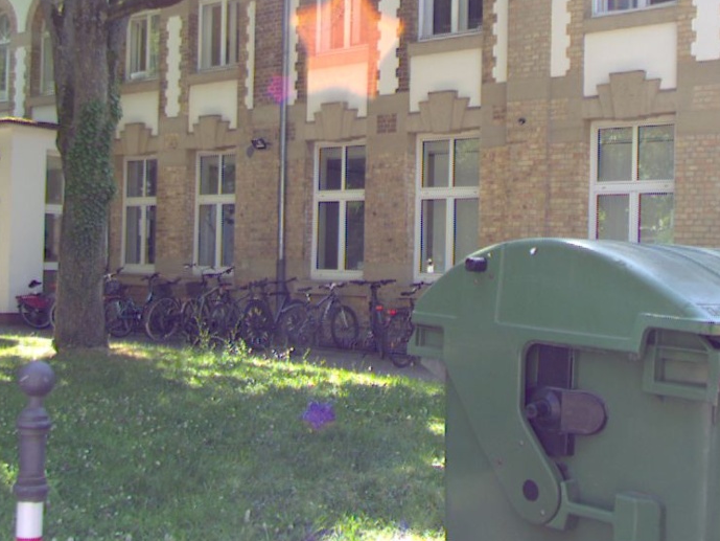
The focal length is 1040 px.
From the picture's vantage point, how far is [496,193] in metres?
15.2

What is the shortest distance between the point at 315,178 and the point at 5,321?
658 centimetres

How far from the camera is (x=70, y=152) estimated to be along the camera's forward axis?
473 inches

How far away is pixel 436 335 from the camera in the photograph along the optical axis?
3231mm

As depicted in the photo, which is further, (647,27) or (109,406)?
(647,27)

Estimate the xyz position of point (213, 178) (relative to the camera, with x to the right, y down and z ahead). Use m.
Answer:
(-2.93, -1.76, 20.46)

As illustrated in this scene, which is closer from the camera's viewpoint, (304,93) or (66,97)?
(66,97)

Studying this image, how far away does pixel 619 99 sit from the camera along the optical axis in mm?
14046

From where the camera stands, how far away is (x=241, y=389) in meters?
8.95

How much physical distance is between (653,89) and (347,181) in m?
5.38

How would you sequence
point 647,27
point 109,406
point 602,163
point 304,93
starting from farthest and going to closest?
point 304,93, point 602,163, point 647,27, point 109,406

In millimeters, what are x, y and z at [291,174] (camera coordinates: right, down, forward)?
(-1196, -1573, 17558)

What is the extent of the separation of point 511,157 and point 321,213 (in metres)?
3.99

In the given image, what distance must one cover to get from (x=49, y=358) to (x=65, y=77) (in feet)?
12.6

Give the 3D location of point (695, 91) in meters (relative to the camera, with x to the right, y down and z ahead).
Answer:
(4.26, -2.19, 13.48)

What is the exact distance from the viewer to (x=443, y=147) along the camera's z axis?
653 inches

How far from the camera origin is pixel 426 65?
52.5 ft

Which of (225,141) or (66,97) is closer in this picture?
(66,97)

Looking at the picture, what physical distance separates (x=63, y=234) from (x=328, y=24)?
741cm

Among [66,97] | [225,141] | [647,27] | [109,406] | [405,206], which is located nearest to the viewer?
[109,406]

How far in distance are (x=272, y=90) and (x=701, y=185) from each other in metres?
7.44

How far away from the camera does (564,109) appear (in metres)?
14.6

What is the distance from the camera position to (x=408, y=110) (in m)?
16.2
